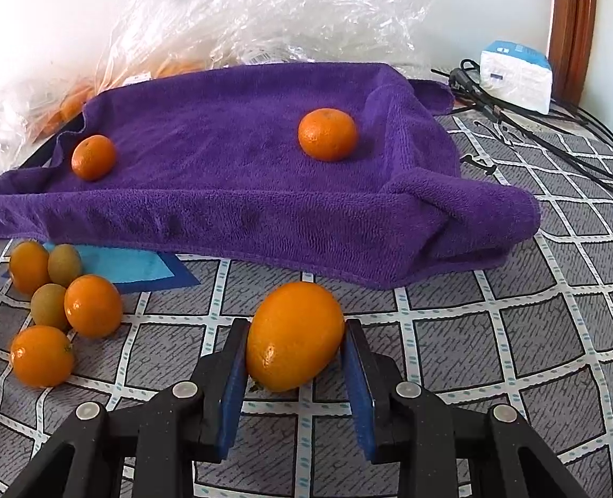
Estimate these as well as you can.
How far from the camera would you say the point at column 470, row 448 is?
6.3 cm
What's the camera depth reading for the point at column 216, row 142?
24.2 cm
Let me know the depth of the point at column 286, row 267.
15.8 cm
farther from camera: the point at column 212, row 332 or the point at column 174, row 70?
The point at column 174, row 70
Work out how far the point at column 470, row 448 is from the point at column 241, row 321.
8.5 cm
What's the depth of the point at column 241, row 321 in this frame?
11.3 cm
Calculate the distance from the point at column 174, row 70 to the point at column 212, row 332.
35.0 cm
What distance is the point at column 353, row 383 from the camera at?
9.1 cm
